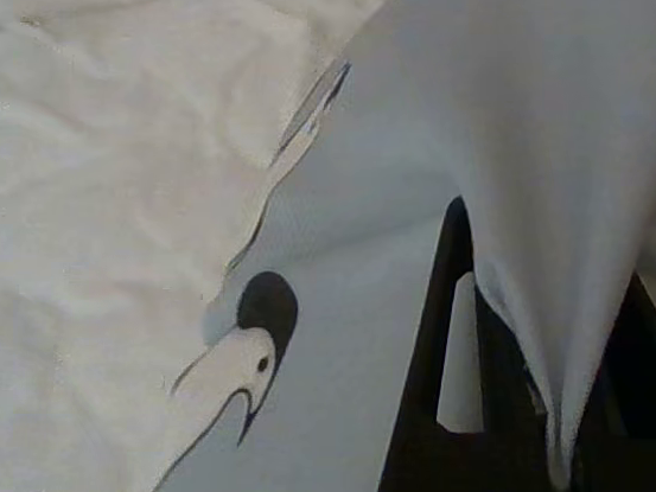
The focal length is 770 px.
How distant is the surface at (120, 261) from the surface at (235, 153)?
Approximately 0.131m

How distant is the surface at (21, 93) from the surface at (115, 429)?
Approximately 0.453m

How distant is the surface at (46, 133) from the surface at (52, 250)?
Approximately 0.167m

